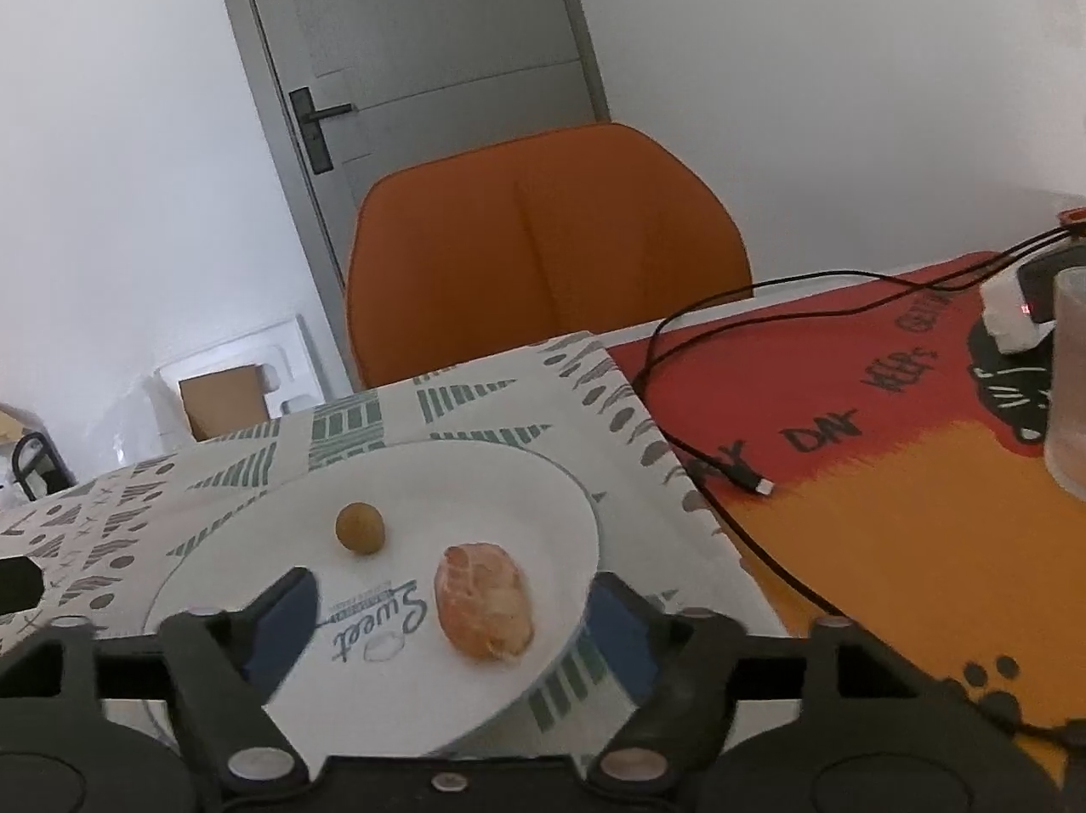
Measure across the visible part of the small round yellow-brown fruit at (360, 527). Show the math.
True size: about 2.8 cm
Opposite edges: (360, 502), (360, 556)
Size in pixels = 556 - 502 = 54 px
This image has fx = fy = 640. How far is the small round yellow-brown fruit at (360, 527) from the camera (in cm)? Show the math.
Depth = focal length * true size / size in pixels = 640 * 2.8 / 54 = 33.2 cm
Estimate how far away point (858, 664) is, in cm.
7.3
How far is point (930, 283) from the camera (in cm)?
44.0
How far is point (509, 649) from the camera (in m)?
0.23
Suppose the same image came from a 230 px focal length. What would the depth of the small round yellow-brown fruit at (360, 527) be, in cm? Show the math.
Depth = focal length * true size / size in pixels = 230 * 2.8 / 54 = 11.9 cm
